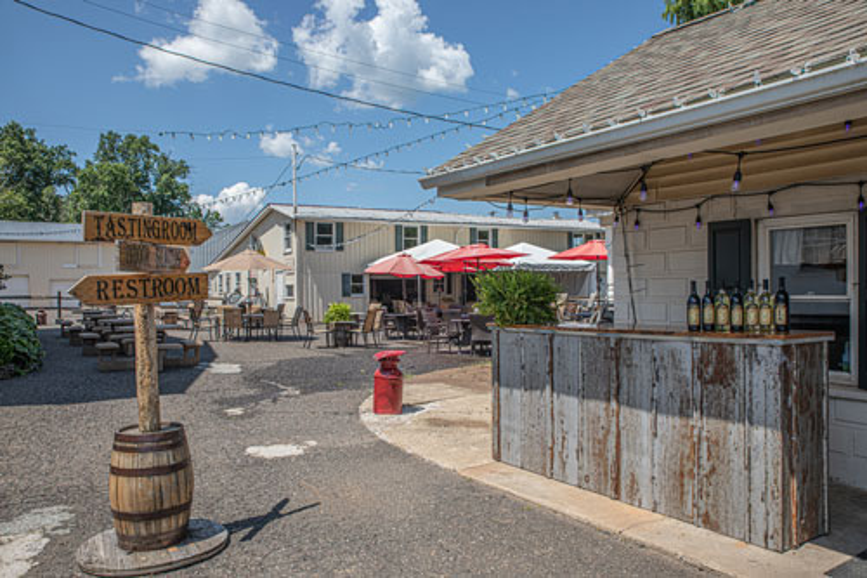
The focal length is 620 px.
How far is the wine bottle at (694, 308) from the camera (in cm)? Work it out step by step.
Edge pixels: (693, 280), (694, 331)
Real size: about 35.5 cm
Apparent size = sqrt((694 - 693)^2 + (331 - 280)^2) = 51 px
Depth = focal length * real size / apparent size = 620 * 35.5 / 51 = 431.6 cm
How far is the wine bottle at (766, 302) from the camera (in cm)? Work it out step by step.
Edge pixels: (766, 278), (765, 333)
Real size: about 34.7 cm
Apparent size = sqrt((766 - 765)^2 + (333 - 278)^2) = 55 px
Depth = focal length * real size / apparent size = 620 * 34.7 / 55 = 391.2 cm
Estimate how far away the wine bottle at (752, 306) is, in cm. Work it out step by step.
Edge pixels: (750, 286), (751, 333)
Real size: about 30.2 cm
Apparent size = sqrt((751 - 750)^2 + (333 - 286)^2) = 47 px
Depth = focal length * real size / apparent size = 620 * 30.2 / 47 = 398.4 cm
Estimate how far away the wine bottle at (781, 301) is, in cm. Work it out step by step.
Edge pixels: (781, 276), (781, 333)
Real size: about 35.7 cm
Apparent size = 333 - 276 = 57 px
Depth = focal length * real size / apparent size = 620 * 35.7 / 57 = 388.3 cm
